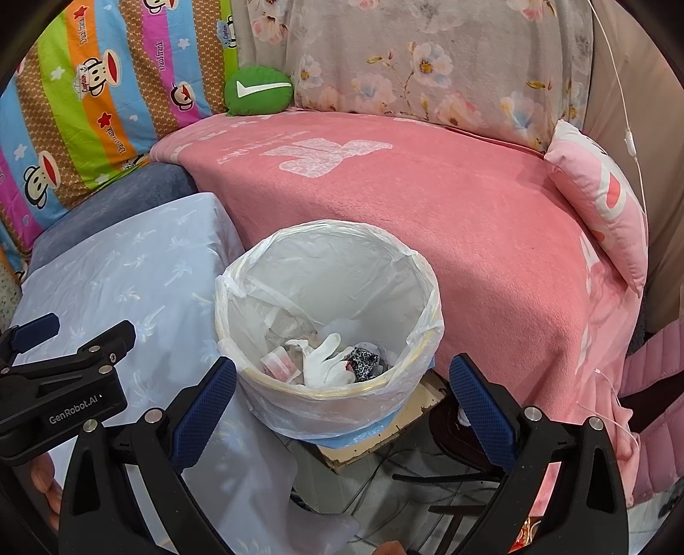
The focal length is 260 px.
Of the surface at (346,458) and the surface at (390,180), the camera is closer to the surface at (346,458).
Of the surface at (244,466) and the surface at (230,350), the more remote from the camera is the surface at (230,350).
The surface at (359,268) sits 39.2 cm from the camera.
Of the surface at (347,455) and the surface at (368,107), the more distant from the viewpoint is the surface at (368,107).
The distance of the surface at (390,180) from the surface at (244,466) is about 44.3 cm.
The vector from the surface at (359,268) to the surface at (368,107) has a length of 86.0 cm.
